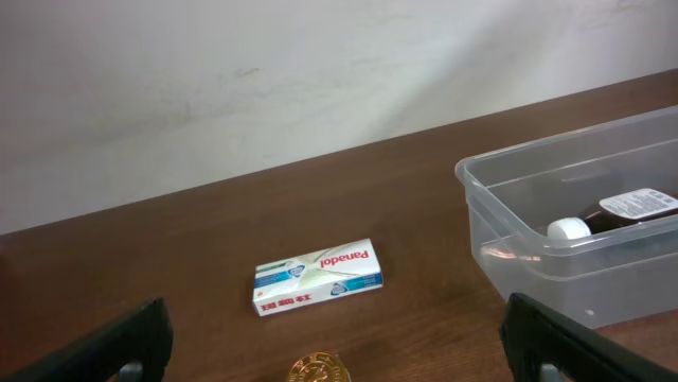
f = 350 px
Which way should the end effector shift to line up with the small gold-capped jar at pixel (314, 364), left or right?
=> The answer is left.
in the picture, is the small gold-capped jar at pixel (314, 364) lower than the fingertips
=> Yes.
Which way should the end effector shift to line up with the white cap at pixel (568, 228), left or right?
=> The answer is right.
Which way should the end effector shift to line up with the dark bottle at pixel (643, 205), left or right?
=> The answer is right.
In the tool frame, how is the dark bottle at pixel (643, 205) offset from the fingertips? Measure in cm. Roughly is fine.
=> The hand-frame displacement from the fingertips to the dark bottle at pixel (643, 205) is 27cm right, 7cm down and 20cm forward.
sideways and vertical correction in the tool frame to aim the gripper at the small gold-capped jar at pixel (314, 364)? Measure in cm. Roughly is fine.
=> The alignment correction needed for the small gold-capped jar at pixel (314, 364) in the tool frame is 2cm left and 12cm down.
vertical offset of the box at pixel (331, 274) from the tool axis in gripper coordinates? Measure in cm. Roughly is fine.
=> The TCP, moving up or down in the end effector's frame to center on the box at pixel (331, 274), needs to go 14cm down.
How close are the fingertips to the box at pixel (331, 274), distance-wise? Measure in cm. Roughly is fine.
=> I'd put it at 24cm.
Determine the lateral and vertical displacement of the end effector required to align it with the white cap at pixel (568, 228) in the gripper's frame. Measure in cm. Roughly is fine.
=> To center the white cap at pixel (568, 228) on the tool axis, the gripper moves 19cm right and 8cm down.
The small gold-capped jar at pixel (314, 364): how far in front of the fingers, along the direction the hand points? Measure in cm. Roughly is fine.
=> The small gold-capped jar at pixel (314, 364) is 8cm ahead.
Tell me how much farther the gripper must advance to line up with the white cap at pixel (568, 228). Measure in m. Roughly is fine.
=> Approximately 0.17m.
